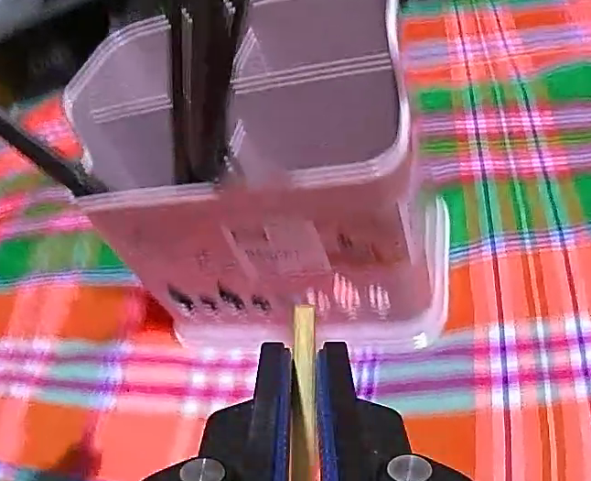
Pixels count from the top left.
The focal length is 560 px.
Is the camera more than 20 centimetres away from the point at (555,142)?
yes
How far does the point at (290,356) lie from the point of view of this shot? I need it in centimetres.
11.6 centimetres
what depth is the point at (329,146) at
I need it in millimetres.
232 millimetres
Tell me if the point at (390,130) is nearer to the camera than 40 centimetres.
yes
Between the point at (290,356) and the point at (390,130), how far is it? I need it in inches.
5.1 inches
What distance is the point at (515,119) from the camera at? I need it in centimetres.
33.1 centimetres
